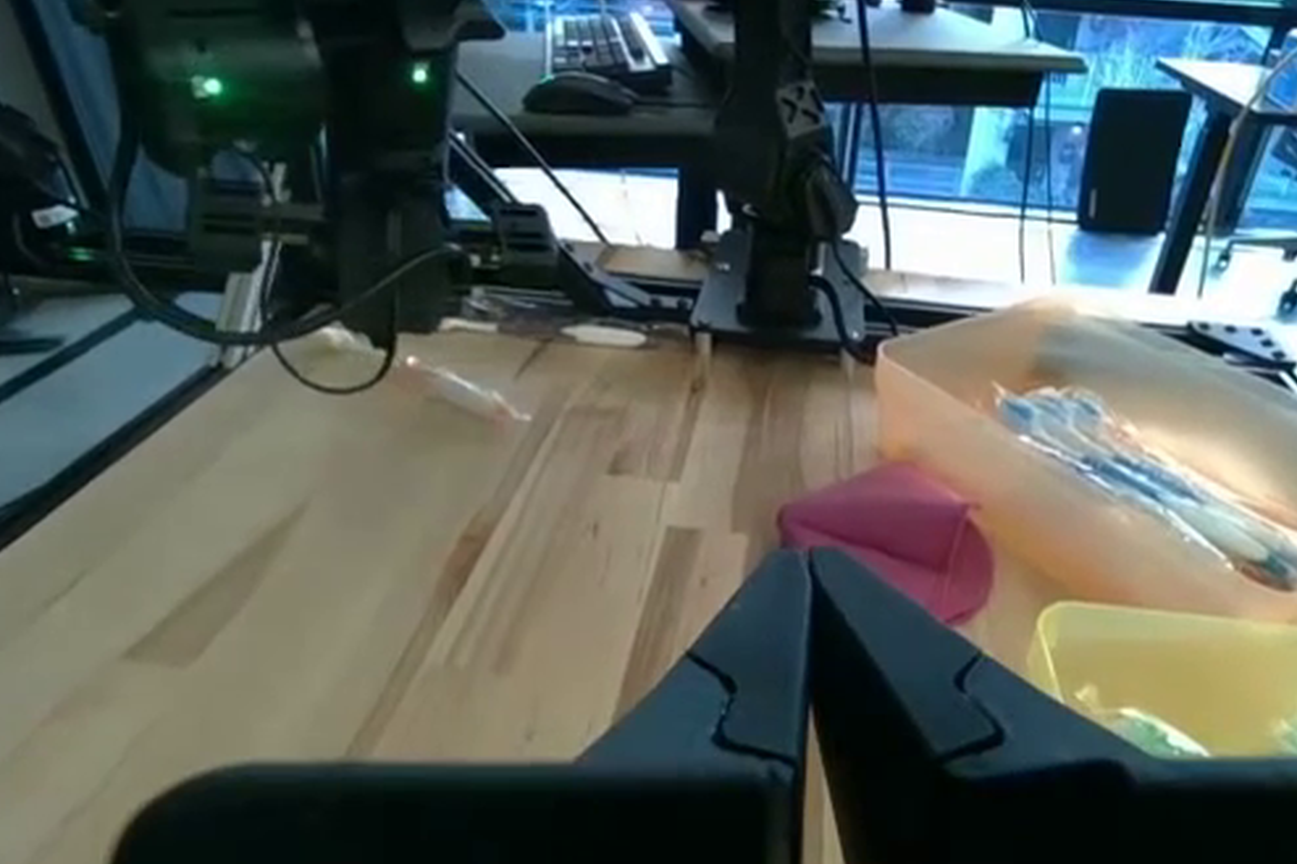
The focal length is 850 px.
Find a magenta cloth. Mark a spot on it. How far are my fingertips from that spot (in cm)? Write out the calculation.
Where the fingertips would meet: pixel (817, 574), depth: about 10.9 cm
Magenta cloth: pixel (891, 518), depth: about 43.4 cm
Forward = object depth - fingertip depth = 43.4 - 10.9 = 32.5 cm
Right of the fingertips: about 6.9 cm
Down from the fingertips: about 2.7 cm
Total distance = sqrt(forward^2 + right^2 + down^2) = sqrt(32.5^2 + 6.9^2 + 2.7^2) = 33.3 cm
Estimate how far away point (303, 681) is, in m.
0.35
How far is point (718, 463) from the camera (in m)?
0.51
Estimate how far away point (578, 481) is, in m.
0.48
